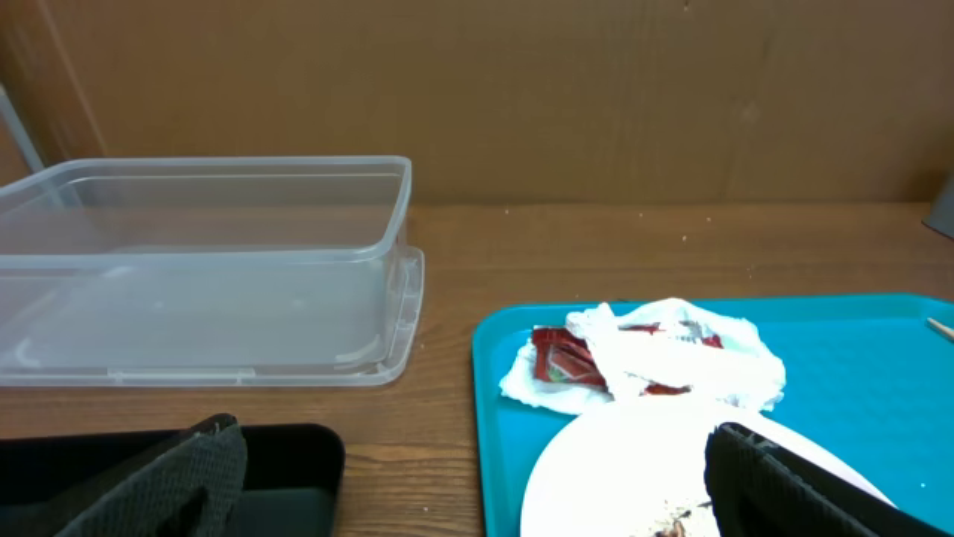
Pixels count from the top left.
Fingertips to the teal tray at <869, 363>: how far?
39.1 cm.
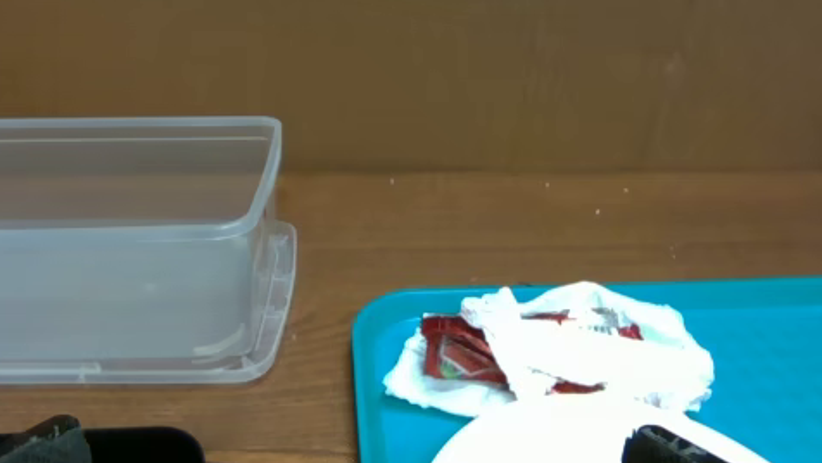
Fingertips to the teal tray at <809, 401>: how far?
35.0 cm.
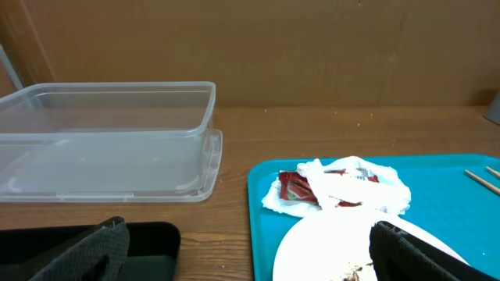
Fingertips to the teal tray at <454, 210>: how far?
35.1 cm.
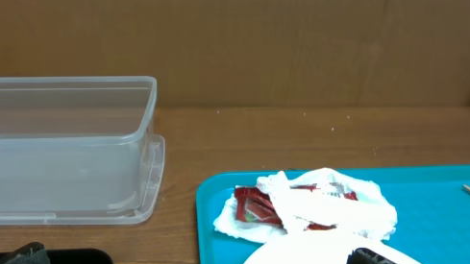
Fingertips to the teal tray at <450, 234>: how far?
35.0 cm.
